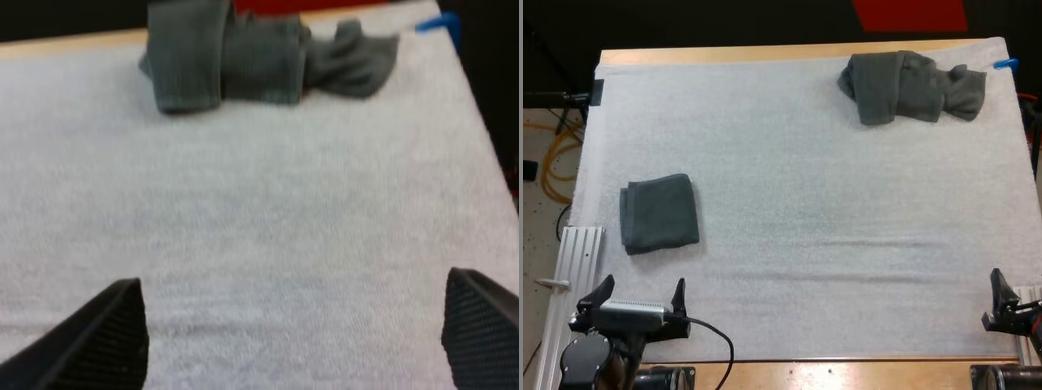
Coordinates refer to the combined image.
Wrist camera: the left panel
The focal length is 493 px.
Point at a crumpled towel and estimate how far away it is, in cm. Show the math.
Location: (259, 53)
Endpoints: (144, 55), (396, 55)
Apparent size = 396 − 144 = 252 px
True size ≈ 28.0 cm
Depth = focal length × true size ÷ apparent size = 493 × 28.0 ÷ 252 = 54.8 cm
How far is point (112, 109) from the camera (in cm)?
57.9
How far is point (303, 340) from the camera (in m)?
0.338
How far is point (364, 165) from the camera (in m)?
0.450
